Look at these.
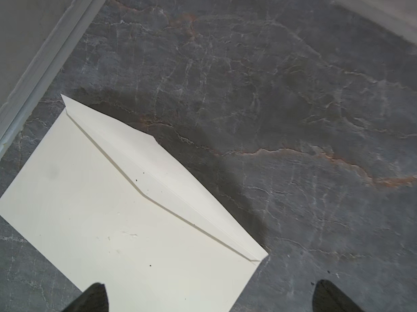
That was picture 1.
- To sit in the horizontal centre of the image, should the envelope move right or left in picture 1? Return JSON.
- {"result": "right"}
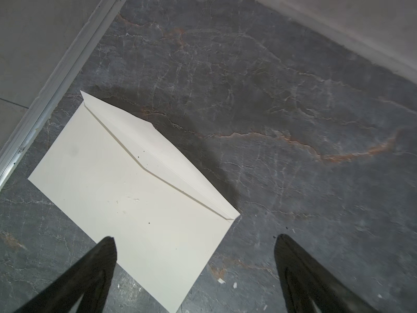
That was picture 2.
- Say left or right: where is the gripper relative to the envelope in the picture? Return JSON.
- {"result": "right"}
